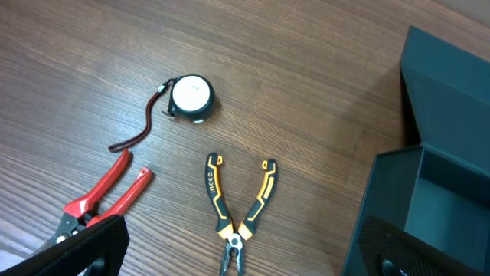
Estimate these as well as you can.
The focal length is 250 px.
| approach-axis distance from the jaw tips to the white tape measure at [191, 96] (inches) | 8.7 |
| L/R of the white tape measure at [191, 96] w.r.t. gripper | left |
